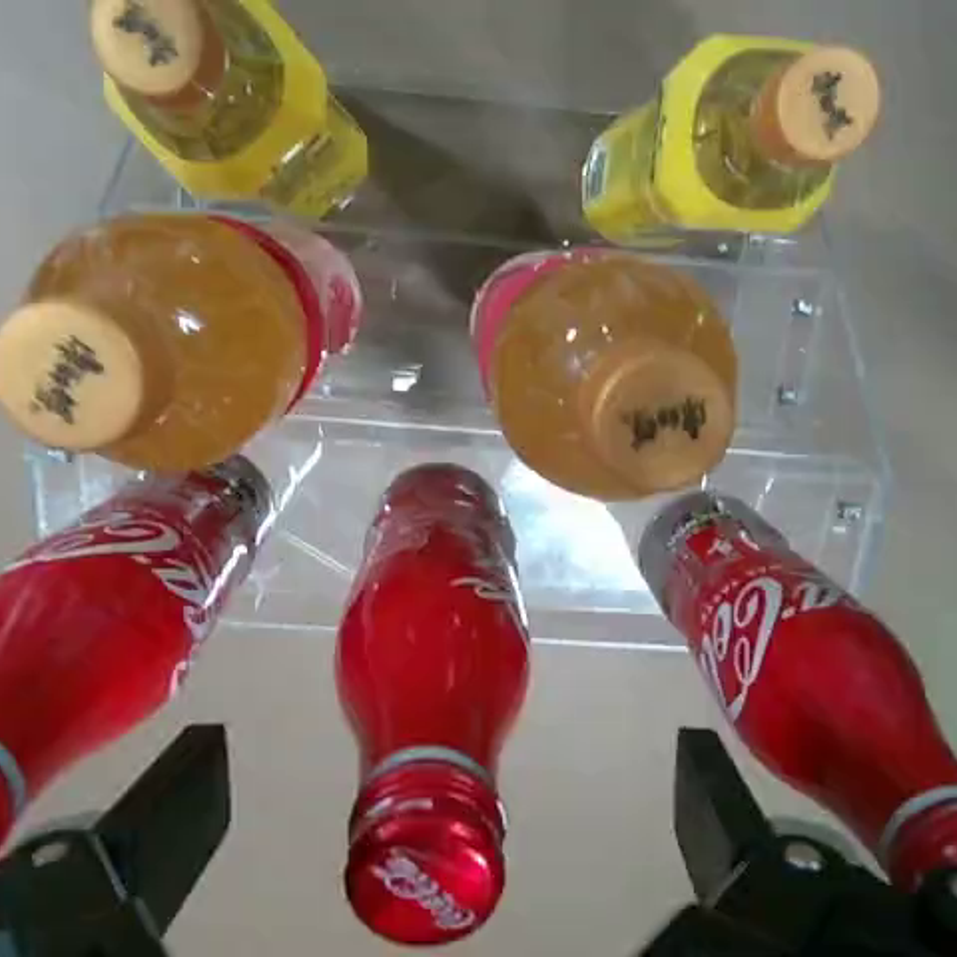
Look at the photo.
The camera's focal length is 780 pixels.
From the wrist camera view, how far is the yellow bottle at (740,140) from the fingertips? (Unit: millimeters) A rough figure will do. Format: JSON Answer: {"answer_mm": 192}
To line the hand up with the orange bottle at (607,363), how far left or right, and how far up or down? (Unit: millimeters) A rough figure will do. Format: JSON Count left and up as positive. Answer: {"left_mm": -30, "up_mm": 75}
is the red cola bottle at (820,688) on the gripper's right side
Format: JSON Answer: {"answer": true}
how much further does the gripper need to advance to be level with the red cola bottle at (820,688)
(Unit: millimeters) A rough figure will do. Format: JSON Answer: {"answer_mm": 36}
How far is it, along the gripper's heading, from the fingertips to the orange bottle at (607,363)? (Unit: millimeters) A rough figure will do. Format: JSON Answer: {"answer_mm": 10}
